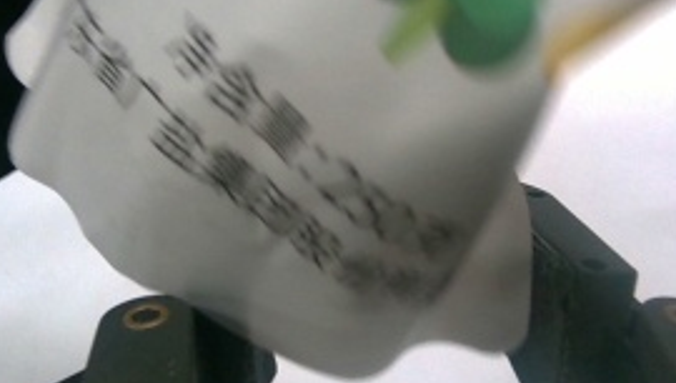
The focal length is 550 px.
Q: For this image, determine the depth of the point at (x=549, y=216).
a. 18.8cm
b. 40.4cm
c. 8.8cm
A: c
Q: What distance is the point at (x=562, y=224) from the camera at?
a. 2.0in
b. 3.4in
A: b
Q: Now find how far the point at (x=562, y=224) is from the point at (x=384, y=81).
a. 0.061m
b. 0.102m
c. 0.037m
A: c
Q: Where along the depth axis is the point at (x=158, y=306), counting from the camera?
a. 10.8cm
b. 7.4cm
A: b
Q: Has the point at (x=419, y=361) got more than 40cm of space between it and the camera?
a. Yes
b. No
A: b
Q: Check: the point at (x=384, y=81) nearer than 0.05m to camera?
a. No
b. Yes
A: a
